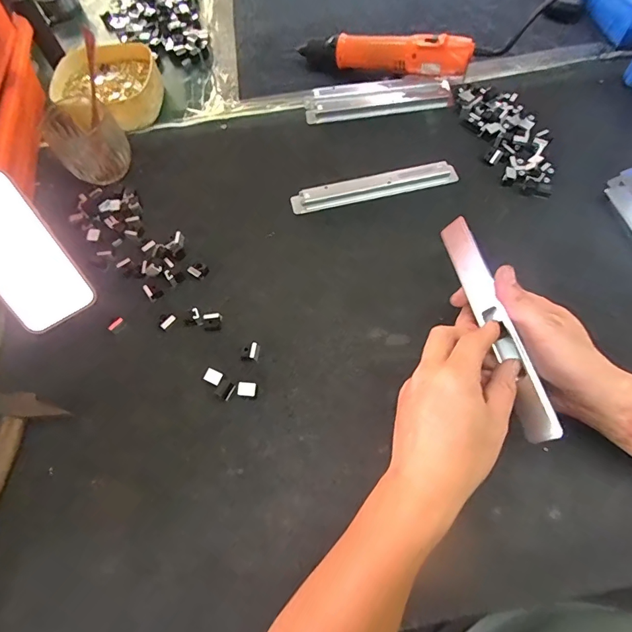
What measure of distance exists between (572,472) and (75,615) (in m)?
0.426

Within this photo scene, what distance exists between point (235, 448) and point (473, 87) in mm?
554

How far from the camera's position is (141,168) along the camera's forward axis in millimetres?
513

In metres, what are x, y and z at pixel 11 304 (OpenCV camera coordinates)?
(-0.317, -0.012, 0.418)

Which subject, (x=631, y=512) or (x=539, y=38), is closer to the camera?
(x=631, y=512)

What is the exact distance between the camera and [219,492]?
0.361 m

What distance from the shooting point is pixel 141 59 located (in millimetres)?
582

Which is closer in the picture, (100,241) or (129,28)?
(100,241)

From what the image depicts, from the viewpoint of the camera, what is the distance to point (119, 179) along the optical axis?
1.659ft

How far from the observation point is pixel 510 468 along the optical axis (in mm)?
352

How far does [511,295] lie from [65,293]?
44.6cm

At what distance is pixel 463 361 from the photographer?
29.9 cm

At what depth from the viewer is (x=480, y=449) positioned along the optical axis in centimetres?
28.0

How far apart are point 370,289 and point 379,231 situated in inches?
3.20

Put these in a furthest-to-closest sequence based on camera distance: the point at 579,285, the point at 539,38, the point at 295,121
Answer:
the point at 539,38
the point at 295,121
the point at 579,285

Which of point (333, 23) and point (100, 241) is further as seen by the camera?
point (333, 23)

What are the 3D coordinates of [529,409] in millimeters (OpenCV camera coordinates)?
(173, 76, 325)

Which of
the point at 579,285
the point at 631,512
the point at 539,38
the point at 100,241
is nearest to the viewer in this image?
the point at 631,512

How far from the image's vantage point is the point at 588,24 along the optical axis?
0.612m

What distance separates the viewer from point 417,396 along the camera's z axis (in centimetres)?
30.4

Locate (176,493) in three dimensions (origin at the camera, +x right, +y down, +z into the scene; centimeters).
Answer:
(-12.6, 16.1, 36.3)

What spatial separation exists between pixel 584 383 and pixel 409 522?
0.177 meters

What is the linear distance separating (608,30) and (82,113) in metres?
0.762
